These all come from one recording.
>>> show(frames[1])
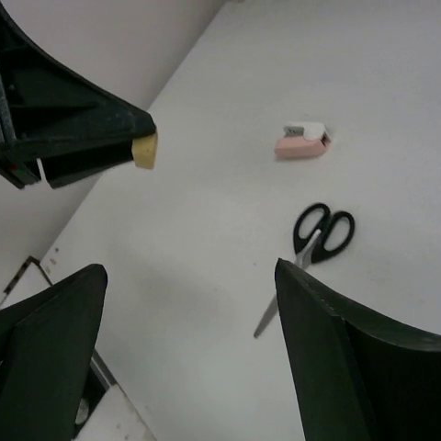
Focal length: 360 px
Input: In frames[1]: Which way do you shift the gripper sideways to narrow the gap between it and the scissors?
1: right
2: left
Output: 1
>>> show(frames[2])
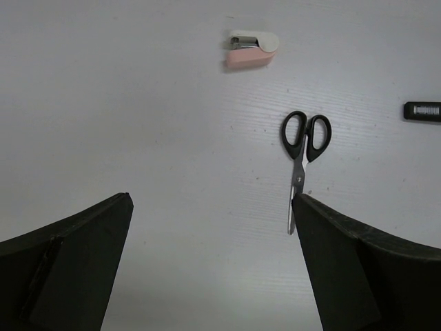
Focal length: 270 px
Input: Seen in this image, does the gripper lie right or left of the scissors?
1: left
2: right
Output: 1
